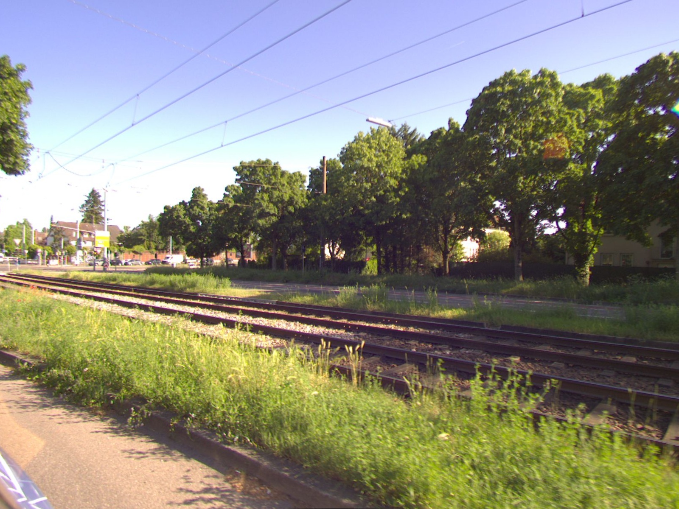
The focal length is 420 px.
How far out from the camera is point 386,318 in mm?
11091

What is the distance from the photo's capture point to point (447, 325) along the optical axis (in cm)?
970

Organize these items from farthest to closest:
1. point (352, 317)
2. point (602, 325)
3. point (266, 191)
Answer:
point (266, 191) > point (352, 317) > point (602, 325)

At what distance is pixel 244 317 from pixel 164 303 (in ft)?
18.8

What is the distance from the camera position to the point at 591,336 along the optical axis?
27.6ft

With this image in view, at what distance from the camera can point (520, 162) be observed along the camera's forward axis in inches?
894

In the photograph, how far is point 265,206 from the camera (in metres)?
41.5

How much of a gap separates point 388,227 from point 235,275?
17.3 metres

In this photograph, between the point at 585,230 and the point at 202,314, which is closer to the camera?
the point at 202,314

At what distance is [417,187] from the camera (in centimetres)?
3419

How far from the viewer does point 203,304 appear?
17015mm

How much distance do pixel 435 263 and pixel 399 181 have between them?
1160 cm

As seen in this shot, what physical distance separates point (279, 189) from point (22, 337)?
36.7m

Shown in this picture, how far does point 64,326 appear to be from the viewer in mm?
7525

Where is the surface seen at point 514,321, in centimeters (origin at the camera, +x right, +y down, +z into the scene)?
(403, 149, 975)

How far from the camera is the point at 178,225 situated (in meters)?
59.2

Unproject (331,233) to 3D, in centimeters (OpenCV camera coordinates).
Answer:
(-76, -185, 3808)

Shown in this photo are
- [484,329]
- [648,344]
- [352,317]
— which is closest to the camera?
[648,344]

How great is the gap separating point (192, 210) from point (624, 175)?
5494cm

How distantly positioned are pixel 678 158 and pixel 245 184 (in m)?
35.4

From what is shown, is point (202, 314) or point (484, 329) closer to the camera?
point (484, 329)

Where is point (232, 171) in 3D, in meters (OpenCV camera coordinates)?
(-11.27, -8.52, 44.60)
